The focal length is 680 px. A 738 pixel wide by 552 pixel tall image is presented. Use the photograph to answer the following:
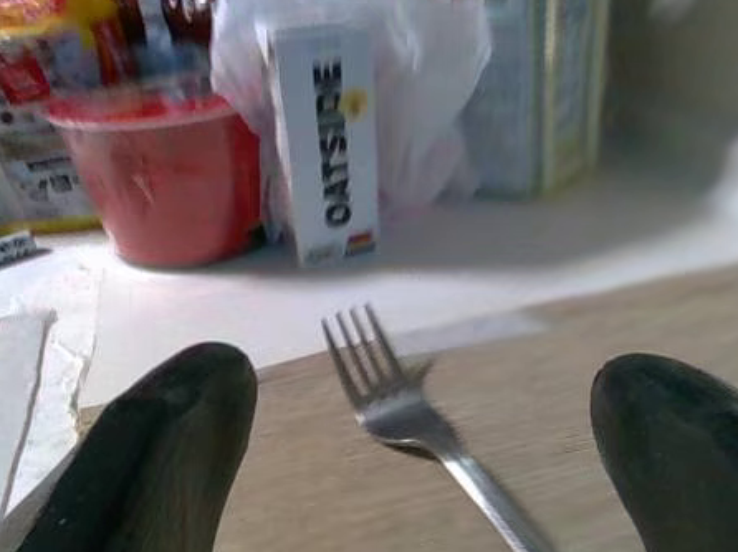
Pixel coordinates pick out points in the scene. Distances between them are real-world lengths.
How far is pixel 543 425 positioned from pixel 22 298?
276mm

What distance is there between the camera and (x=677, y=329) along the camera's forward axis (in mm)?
268

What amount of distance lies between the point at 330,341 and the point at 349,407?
46 mm

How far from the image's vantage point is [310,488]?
0.21 metres

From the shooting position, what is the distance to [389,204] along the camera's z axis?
1.210ft

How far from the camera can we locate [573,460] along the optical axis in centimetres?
20.9

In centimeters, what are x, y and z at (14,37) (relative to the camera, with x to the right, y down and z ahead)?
(-19.7, -13.2, 37.8)

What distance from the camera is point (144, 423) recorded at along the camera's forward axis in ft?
0.24

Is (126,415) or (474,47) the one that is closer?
(126,415)

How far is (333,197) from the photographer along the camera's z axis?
1.106 ft

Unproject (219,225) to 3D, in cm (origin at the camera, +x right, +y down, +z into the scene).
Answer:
(-7.9, -2.6, 35.5)

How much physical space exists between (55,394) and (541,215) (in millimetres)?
266

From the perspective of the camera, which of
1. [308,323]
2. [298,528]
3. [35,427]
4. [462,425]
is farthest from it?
[308,323]

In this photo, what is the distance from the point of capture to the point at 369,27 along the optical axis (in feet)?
1.01

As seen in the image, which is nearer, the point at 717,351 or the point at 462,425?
the point at 462,425

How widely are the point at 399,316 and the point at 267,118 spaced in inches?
4.55

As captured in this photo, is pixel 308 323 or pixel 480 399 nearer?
pixel 480 399

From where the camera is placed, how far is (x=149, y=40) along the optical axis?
1.422 feet

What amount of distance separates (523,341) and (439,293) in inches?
2.24

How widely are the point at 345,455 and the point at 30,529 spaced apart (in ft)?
0.55

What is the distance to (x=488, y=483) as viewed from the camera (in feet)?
0.67

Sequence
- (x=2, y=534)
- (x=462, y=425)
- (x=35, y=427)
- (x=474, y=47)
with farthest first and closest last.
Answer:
(x=474, y=47), (x=35, y=427), (x=462, y=425), (x=2, y=534)

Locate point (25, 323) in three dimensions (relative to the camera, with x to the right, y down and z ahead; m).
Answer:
(-0.167, 0.023, 0.323)
